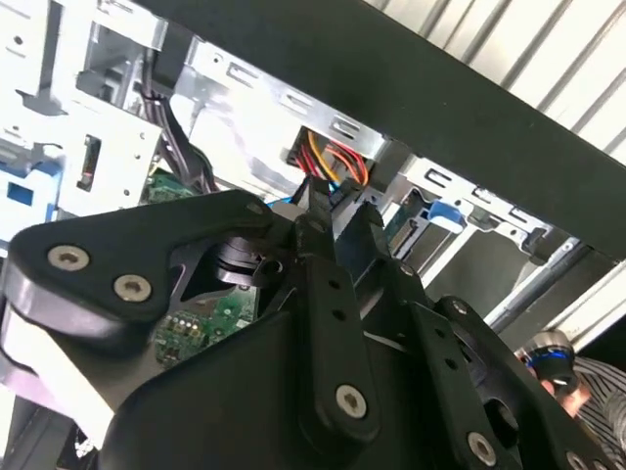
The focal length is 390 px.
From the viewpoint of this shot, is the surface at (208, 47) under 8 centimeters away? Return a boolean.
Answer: False
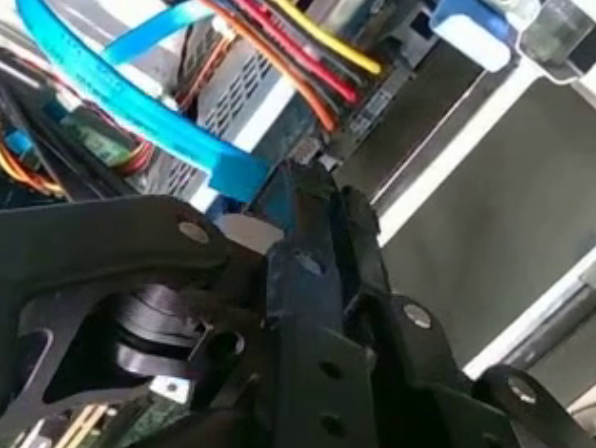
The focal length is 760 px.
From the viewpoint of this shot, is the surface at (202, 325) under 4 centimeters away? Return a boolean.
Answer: False
